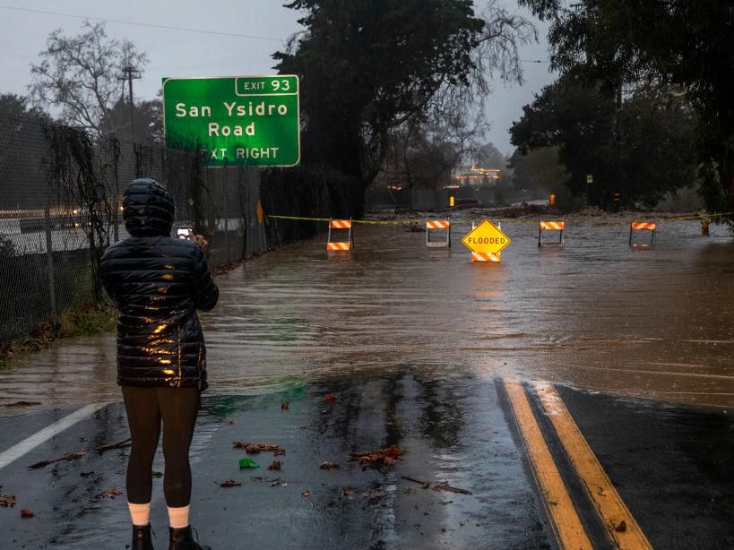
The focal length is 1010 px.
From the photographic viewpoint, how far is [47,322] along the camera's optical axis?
39.1ft

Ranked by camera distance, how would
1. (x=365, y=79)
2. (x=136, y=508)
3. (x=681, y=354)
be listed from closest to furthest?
(x=136, y=508), (x=681, y=354), (x=365, y=79)

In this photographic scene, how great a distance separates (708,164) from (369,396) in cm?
2324

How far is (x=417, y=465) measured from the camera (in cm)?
590

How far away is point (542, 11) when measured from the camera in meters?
26.4

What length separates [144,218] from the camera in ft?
14.7

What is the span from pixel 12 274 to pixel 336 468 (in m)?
6.58

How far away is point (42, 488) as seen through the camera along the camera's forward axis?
554 cm

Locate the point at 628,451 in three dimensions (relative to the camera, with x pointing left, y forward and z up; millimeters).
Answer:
(-1599, 6226, -1077)

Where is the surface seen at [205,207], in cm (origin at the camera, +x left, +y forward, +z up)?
(337, 2103, 142)

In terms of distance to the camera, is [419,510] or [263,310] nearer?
[419,510]

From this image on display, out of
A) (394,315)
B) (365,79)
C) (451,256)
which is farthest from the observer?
(365,79)

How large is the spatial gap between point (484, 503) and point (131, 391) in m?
1.91

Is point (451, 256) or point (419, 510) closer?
point (419, 510)

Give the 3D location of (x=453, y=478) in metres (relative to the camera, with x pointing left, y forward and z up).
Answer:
(-0.48, 5.61, -1.13)

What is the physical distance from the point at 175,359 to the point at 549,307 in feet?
33.4

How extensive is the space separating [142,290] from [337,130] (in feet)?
156

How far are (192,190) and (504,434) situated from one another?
14.1 meters

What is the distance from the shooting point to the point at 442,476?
5.67m

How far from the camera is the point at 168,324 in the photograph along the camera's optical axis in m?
4.41

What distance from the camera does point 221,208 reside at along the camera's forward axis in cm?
2248

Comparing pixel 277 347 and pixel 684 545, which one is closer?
pixel 684 545

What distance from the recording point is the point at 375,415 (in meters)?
7.33
